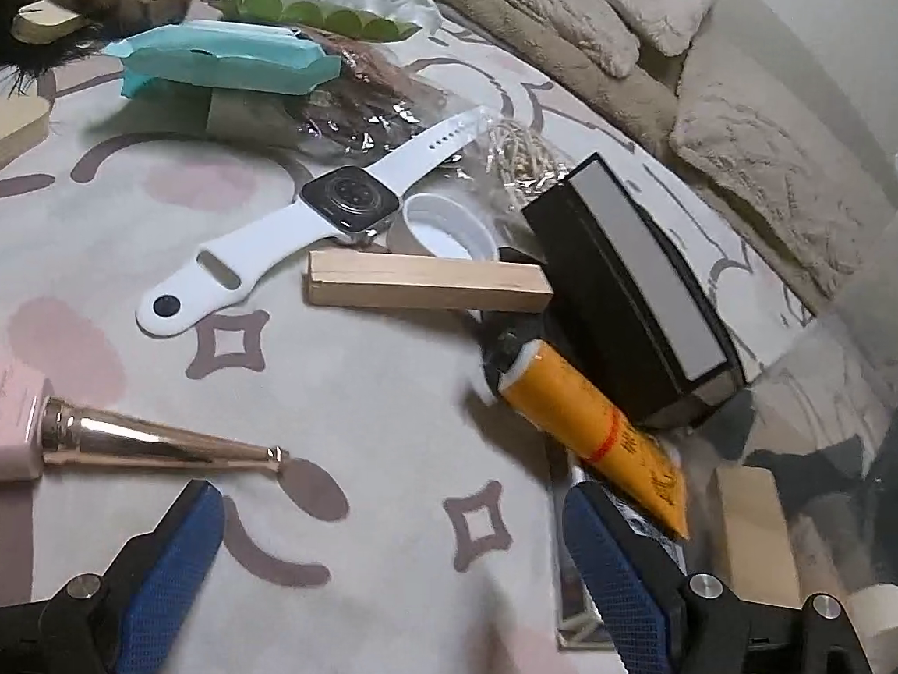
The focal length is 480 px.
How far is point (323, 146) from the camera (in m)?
0.217
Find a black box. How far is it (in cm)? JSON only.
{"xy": [634, 288], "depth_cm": 17.0}
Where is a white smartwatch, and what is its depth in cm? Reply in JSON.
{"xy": [337, 210], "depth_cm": 19.4}
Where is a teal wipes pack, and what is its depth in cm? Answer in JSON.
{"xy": [229, 58], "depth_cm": 16.0}
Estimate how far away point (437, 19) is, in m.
0.247
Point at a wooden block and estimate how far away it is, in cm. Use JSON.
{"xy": [423, 282], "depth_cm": 17.4}
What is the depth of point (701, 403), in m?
0.174
